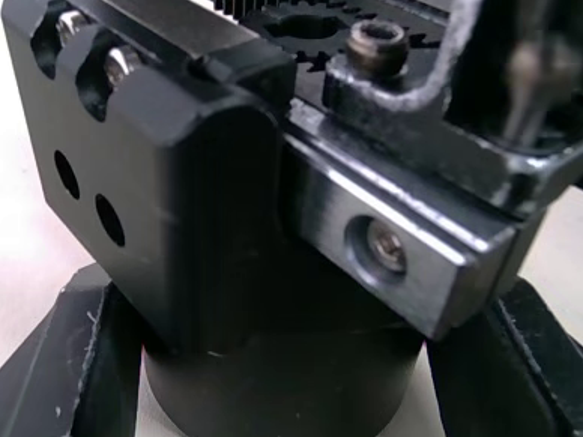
1. Find the depth of the point at 531,290. Say it as you would aloud.
Seven centimetres.
2. Please report the distance between the lens and the point at 340,8. Say it as you would aloud.
Seven centimetres.
3. Estimate depth: the point at 280,242. Say it as you would aloud.
Six centimetres.
4. The point at 39,389 is how far from the point at 412,18? Say it as you would aloud.
Six centimetres.
5. The point at 538,224 and the point at 412,18: which one is nearer to the camera?
The point at 538,224.
6. Depth to the point at 382,143, please. Say it as you would aloud.
Five centimetres.
7. distance from camera to the point at 39,389? Say it as you would aloud.
Six centimetres.
